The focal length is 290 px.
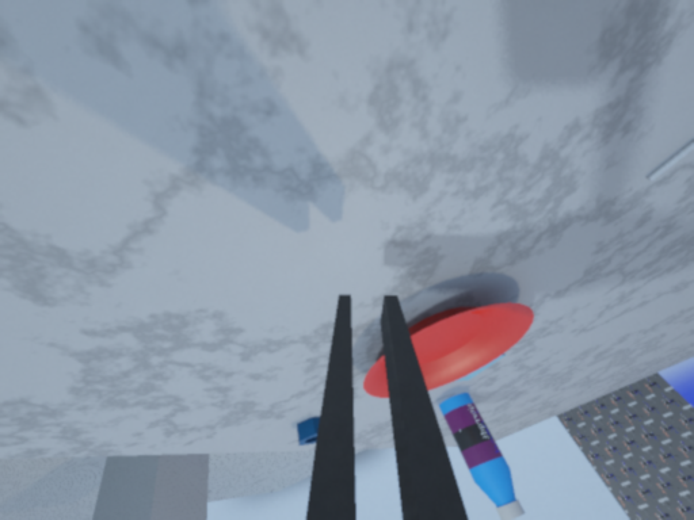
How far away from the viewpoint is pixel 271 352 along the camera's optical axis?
0.190 m

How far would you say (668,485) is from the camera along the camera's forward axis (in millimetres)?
1205

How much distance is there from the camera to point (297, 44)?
0.078 m

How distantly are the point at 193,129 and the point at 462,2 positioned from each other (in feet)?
0.281

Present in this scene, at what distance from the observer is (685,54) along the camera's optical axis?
116 millimetres

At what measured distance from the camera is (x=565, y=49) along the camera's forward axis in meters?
0.100

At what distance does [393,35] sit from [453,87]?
28 millimetres

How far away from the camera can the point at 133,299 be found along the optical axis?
126 mm

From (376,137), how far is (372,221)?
3.9 centimetres

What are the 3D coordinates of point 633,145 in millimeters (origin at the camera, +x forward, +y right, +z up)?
(145, 144, 57)

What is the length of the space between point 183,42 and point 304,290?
109 millimetres

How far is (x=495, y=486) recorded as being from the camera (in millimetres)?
356

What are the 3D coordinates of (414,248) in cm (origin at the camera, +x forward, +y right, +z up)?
(15.5, 3.6, 0.6)

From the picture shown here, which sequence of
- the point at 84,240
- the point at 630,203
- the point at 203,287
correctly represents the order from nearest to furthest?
the point at 84,240, the point at 203,287, the point at 630,203

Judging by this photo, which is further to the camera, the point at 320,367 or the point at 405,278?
the point at 320,367

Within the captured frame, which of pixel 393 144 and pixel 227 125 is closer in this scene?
pixel 227 125

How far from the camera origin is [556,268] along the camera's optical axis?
0.220 metres
